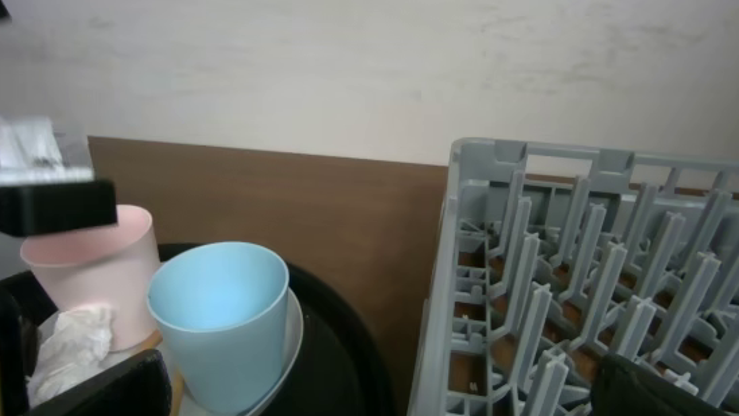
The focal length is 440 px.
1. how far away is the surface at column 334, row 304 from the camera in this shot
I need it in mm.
332 mm
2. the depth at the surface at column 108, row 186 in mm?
218 mm
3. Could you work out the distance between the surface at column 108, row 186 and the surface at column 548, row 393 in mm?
233 mm
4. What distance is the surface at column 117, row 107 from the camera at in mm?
684 mm
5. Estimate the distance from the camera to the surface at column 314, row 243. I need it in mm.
451 mm
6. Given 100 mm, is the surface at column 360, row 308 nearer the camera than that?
no
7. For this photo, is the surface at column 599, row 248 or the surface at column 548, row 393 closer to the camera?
the surface at column 548, row 393
